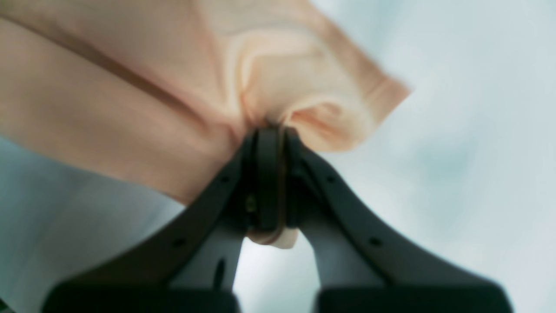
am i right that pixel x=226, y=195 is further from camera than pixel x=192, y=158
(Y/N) N
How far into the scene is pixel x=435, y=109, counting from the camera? 21.4cm
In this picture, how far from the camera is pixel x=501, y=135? 21.4cm
